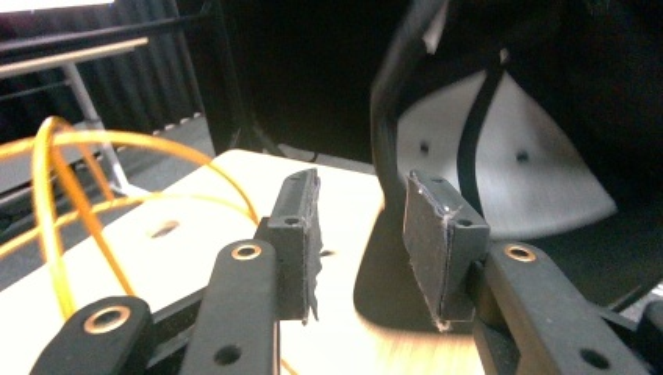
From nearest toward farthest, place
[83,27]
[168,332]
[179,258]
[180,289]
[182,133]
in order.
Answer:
1. [168,332]
2. [180,289]
3. [179,258]
4. [83,27]
5. [182,133]

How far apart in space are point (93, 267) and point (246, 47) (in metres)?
1.32

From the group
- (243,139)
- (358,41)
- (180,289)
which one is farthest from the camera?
(243,139)

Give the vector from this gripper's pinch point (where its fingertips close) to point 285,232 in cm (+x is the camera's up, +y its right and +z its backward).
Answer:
(-0.2, -2.0, 3.9)

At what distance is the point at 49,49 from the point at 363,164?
1.27 meters

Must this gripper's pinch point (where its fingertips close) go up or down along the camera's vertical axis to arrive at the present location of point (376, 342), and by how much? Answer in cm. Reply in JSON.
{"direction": "down", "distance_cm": 14.1}

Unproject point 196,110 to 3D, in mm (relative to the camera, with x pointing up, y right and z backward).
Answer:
(609, -1058, -2644)

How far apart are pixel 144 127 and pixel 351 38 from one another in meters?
1.66

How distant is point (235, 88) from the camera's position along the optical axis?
1522 mm

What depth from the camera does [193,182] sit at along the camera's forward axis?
606mm

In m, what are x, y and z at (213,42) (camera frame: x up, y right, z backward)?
(0.619, -0.505, -1.441)

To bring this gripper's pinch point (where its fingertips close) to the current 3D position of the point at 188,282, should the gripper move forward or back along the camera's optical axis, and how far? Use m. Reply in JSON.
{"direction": "forward", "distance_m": 0.290}

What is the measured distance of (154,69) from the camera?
226.0 cm

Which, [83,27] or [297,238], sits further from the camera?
[83,27]

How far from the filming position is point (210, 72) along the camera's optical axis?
4.865 feet

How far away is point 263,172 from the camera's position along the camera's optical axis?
2.030ft

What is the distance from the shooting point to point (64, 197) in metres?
1.76

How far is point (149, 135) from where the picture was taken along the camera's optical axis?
7.714 ft

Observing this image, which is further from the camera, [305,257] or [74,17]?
[74,17]

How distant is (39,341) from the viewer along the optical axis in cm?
34.7

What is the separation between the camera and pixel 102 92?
201.7 cm

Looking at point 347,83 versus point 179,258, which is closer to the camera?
point 179,258

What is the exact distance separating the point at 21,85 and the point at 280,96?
1.23 m

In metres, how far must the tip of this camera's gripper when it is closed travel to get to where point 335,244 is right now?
0.34

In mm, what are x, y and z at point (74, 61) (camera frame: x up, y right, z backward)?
(384, -783, -1023)

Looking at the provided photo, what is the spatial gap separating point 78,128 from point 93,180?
1.394 feet

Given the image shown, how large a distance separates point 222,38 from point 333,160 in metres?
0.79
